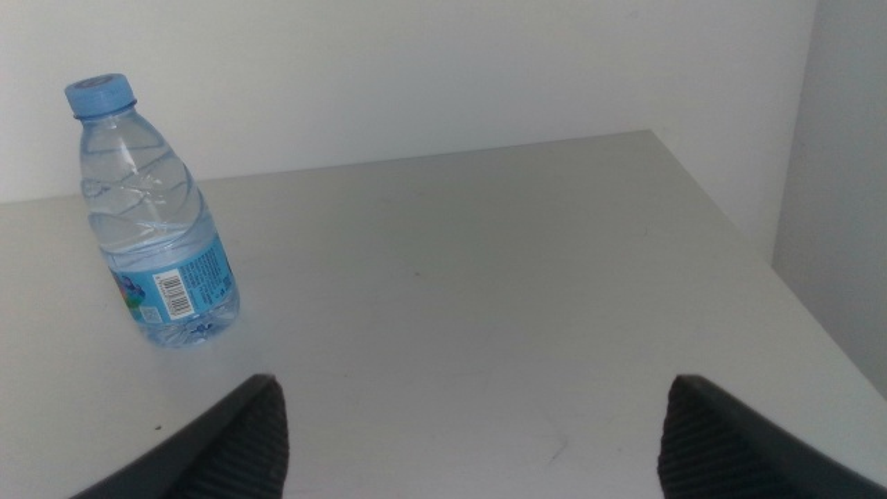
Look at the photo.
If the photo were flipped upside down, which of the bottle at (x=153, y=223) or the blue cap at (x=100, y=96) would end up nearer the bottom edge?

the blue cap

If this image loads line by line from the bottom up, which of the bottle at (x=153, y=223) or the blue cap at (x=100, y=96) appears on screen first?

the bottle

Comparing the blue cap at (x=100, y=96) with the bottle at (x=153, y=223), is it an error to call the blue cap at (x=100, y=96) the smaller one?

no

